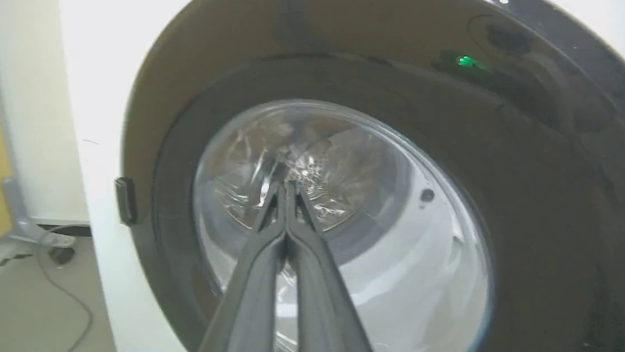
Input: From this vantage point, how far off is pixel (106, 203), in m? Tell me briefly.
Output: The distance between the lens and pixel (106, 203) is 0.347m.
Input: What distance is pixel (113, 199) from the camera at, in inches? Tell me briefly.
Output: From the viewpoint of this photo, pixel (113, 199) is 13.6in away.
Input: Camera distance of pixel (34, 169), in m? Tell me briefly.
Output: Along the camera's viewing axis, pixel (34, 169) is 0.809m out.
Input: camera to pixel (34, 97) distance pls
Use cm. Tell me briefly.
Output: The range from the camera to pixel (34, 97) is 72.9cm.
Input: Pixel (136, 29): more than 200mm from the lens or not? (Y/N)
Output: Y
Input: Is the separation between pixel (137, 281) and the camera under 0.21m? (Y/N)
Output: N
